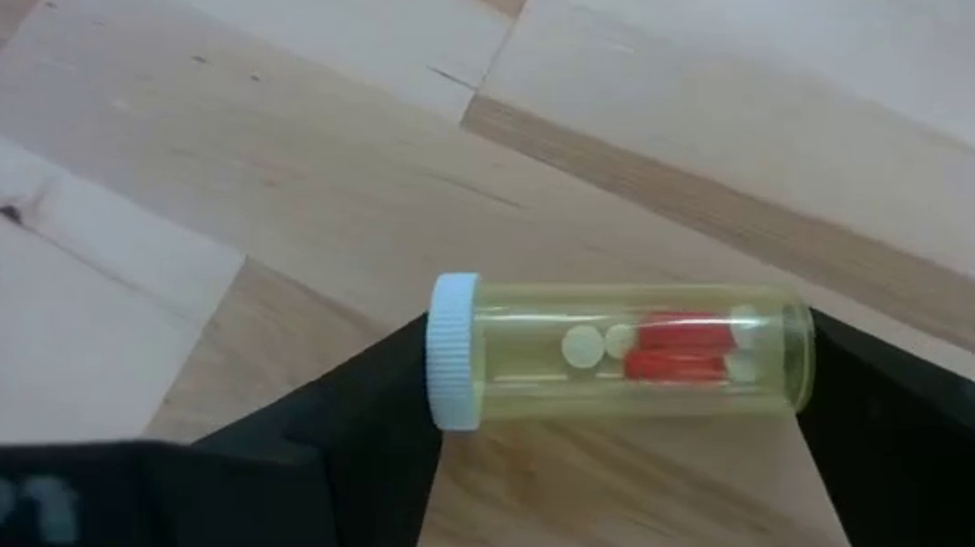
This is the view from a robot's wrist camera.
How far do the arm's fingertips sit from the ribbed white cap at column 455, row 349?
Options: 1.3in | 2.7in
1.3in
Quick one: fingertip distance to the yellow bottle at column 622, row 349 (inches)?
0.7in
